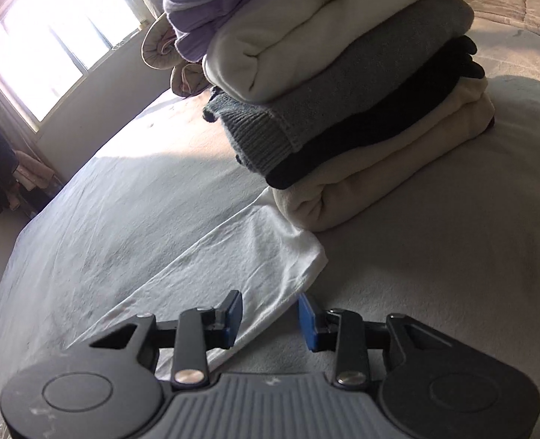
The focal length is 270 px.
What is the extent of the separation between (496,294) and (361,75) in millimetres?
133

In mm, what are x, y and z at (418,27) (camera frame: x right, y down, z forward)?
(86, -113, 115)

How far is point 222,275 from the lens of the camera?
20.7cm

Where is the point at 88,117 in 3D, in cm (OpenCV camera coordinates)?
(-157.0, -90.6, 191.5)

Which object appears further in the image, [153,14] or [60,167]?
[60,167]

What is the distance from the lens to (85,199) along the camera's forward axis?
2.133ft

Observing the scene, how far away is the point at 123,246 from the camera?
0.326m

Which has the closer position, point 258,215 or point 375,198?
point 375,198

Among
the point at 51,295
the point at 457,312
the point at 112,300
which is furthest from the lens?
the point at 51,295

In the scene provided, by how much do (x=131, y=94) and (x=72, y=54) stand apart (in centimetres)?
75.8

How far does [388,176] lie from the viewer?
0.172m

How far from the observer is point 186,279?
223 mm

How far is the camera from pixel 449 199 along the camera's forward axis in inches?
5.96

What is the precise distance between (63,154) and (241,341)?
2687mm

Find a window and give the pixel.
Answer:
[53,46]

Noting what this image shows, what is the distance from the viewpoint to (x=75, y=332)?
0.266 m

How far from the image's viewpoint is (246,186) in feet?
0.880

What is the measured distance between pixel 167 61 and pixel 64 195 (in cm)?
81.2
